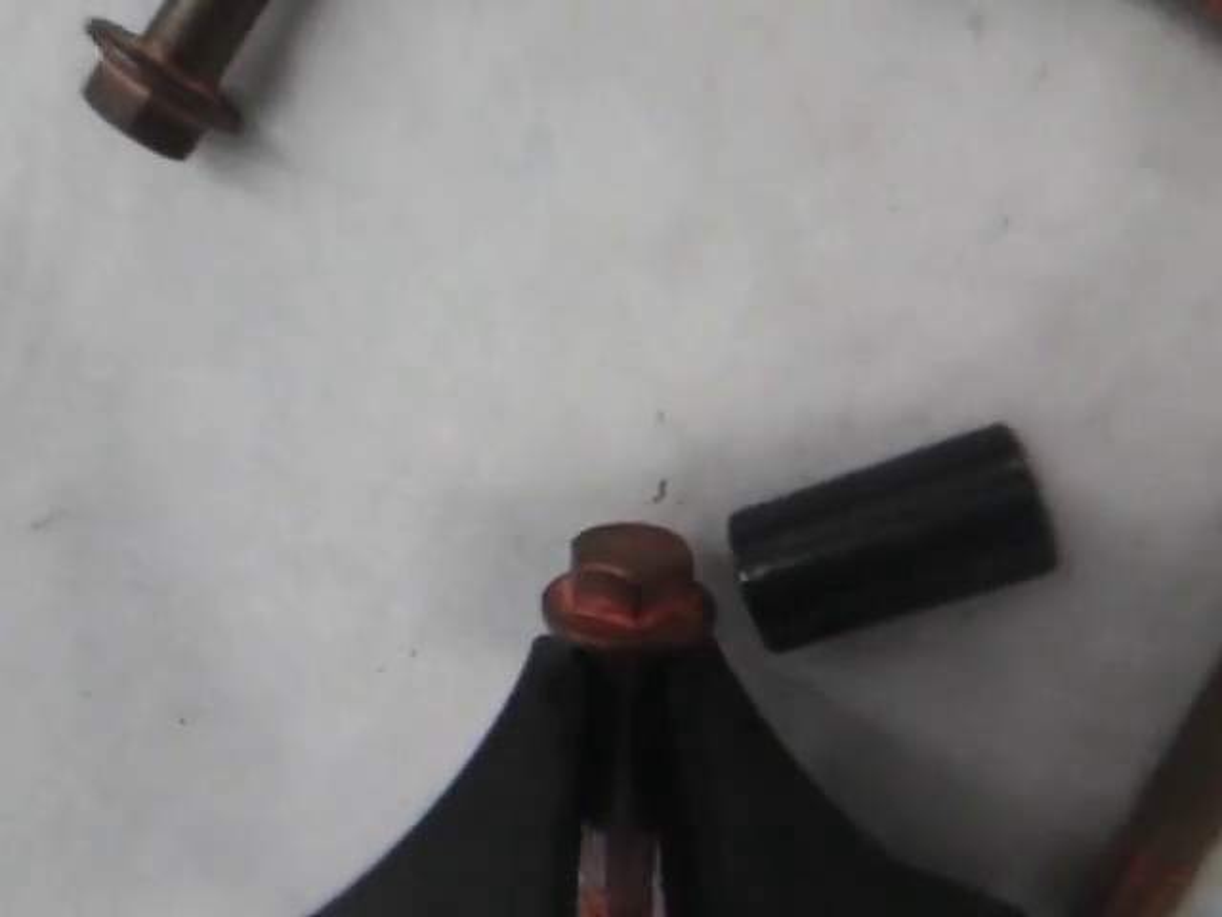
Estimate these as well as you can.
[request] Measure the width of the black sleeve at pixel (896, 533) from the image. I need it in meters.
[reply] 0.017
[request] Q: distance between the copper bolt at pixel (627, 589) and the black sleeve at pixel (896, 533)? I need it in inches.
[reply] 1.2
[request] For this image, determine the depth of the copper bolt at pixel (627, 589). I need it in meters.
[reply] 0.099
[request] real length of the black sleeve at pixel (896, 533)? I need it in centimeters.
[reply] 3.4
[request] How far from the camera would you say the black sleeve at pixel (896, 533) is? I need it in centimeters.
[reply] 10.3
